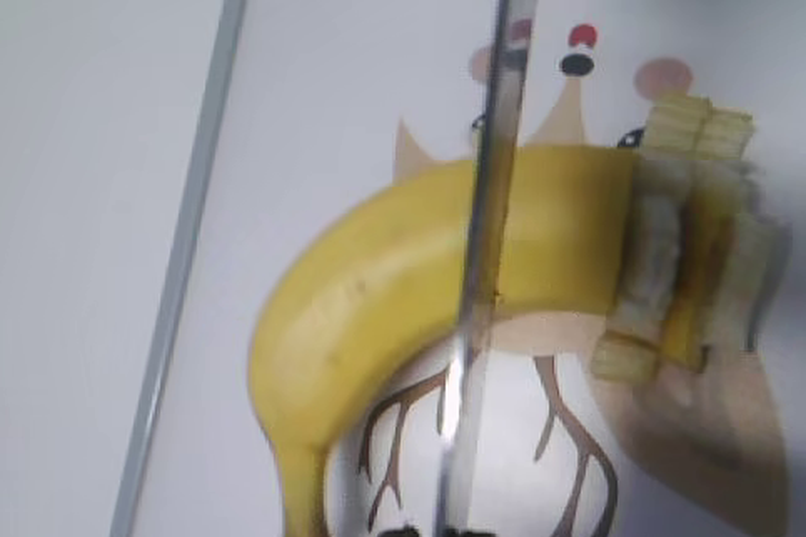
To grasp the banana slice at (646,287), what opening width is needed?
1.1 cm

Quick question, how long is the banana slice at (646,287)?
3.1 cm

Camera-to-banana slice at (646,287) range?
17.5 cm

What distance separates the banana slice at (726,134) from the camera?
18.7 cm

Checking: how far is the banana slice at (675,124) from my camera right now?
18.4 cm

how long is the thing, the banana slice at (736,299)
2.9 cm

